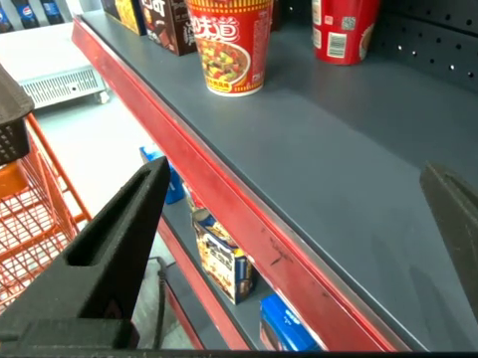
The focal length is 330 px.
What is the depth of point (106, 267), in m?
0.075
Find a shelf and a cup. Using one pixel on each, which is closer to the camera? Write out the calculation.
Shelf: at (357, 170), depth ≈ 29.5 cm
Cup: at (228, 45), depth ≈ 34.9 cm
Comparison: 29.5 < 34.9
Closer: shelf
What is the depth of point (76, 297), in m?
0.067
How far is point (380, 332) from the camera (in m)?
0.197
